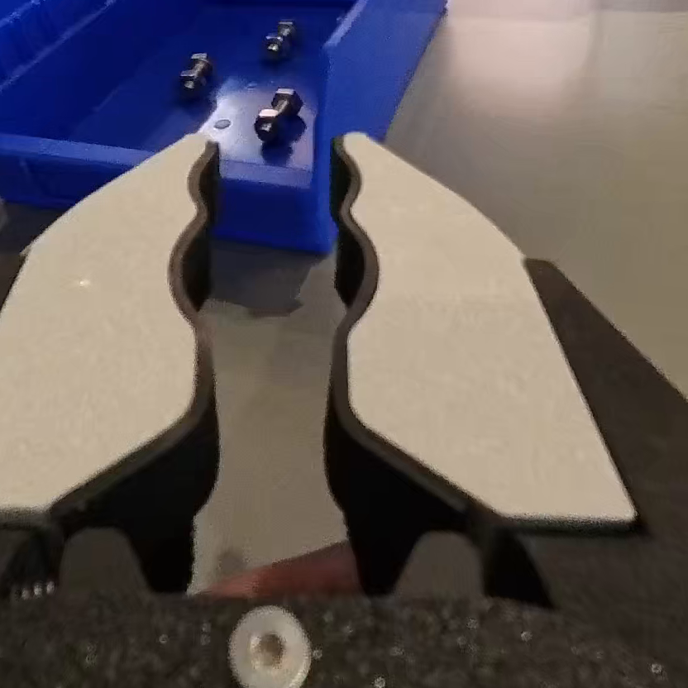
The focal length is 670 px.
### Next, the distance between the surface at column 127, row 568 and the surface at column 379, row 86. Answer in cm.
About 27.1 centimetres apart.

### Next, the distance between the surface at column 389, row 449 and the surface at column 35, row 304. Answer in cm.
About 4.7 centimetres apart.

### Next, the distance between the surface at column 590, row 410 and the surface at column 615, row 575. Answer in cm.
About 1.8 centimetres apart.

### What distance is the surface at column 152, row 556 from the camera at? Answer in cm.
Approximately 21.1 centimetres.

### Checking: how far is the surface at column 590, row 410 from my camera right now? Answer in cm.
About 7.9 centimetres from the camera.

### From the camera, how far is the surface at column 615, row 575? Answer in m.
About 0.067 metres.

